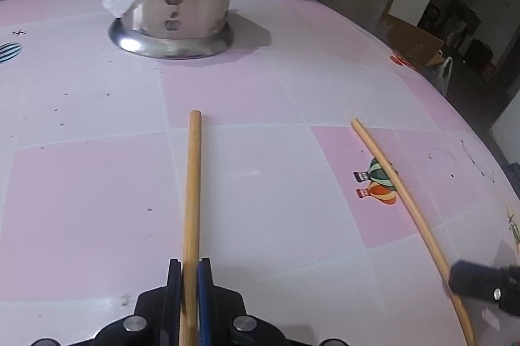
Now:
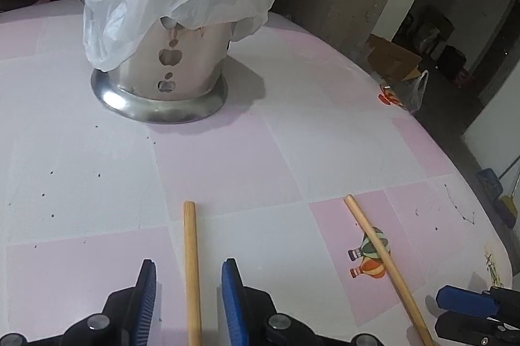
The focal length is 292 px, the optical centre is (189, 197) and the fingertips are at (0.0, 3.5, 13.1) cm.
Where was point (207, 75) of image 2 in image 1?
[211, 20]
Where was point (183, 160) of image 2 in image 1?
[188, 85]
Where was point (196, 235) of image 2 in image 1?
[200, 138]
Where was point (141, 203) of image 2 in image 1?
[145, 115]
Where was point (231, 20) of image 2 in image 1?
out of view
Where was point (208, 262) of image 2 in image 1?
[209, 165]
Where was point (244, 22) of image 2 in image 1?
out of view
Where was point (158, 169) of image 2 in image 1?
[164, 91]
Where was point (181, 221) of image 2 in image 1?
[185, 126]
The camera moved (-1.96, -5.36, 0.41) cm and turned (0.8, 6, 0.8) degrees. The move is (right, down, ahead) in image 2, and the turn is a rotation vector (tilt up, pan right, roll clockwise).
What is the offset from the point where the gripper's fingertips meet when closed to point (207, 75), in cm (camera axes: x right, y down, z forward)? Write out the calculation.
Match in image 1: (211, 20)
Lens distortion: too large to triangulate
Depth by eye: about 20.9 cm
Right of the camera: about 1.3 cm
Down from the camera: about -9.3 cm
Offset = (right, down, depth) - fingertips = (1.3, -9.3, 20.9) - (0.0, 3.5, 13.1) = (1.3, -12.8, 7.8) cm
Is that point where the fingertips would close? no
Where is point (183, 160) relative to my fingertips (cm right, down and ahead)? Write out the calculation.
Match in image 1: (188, 85)
Lens distortion: too large to triangulate
Depth by eye: about 19.8 cm
Right of the camera = (x - centre x) * depth / focal length = (183 - 189) * 19.8 / 292 = -0.4 cm
Down from the camera = (y - centre y) * depth / focal length = (160 - 197) * 19.8 / 292 = -2.5 cm
Offset = (right, down, depth) - fingertips = (-0.4, -2.5, 19.8) - (0.0, 3.5, 13.1) = (-0.4, -6.0, 6.7) cm
Is that point where the fingertips would close? no
